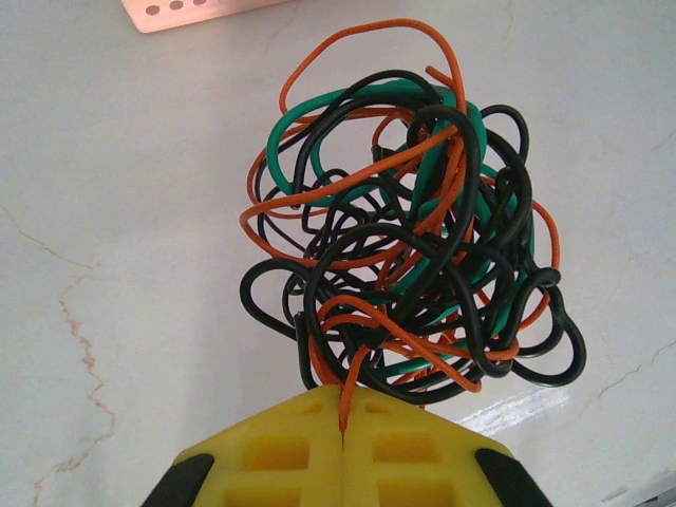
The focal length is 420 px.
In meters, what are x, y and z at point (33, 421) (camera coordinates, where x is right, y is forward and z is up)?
(-0.175, 0.236, -0.097)

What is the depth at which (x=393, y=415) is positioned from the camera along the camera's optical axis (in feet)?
0.249

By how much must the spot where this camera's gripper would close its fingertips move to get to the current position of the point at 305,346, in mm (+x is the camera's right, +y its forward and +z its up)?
(-10, 14, 11)

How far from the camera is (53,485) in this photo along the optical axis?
0.232 metres

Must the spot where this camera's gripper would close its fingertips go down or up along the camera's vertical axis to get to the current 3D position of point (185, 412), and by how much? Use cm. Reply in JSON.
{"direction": "down", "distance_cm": 6.1}

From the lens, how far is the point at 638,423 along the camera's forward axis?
11.19 inches

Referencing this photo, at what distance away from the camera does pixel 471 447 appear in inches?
2.54

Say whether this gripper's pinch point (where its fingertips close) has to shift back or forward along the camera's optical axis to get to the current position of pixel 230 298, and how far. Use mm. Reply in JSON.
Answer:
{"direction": "forward", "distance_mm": 166}

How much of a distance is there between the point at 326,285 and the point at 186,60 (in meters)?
0.242

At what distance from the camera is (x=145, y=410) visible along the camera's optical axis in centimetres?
24.4

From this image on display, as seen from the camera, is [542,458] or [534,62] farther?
[534,62]

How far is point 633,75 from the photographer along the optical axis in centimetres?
32.5

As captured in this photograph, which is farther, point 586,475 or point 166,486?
point 586,475

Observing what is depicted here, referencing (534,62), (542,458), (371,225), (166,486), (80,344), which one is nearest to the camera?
(166,486)

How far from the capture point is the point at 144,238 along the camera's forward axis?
0.847 ft

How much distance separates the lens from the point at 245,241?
266mm

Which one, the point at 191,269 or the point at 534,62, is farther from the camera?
the point at 534,62

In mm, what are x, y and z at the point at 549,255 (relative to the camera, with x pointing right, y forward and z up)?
(149, 292, -2)

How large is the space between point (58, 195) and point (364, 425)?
0.263 m

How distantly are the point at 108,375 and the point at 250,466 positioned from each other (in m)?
0.222

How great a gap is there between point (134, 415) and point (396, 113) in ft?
0.760

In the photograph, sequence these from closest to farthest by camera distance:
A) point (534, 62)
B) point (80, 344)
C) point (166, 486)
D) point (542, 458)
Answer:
point (166, 486) < point (80, 344) < point (542, 458) < point (534, 62)

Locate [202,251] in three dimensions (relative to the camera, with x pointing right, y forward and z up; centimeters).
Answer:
(-8.6, 26.2, 0.1)

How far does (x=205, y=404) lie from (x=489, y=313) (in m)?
0.204

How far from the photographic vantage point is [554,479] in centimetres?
27.1

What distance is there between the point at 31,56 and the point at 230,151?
14.0 centimetres

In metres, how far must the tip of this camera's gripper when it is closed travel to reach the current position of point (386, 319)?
0.022
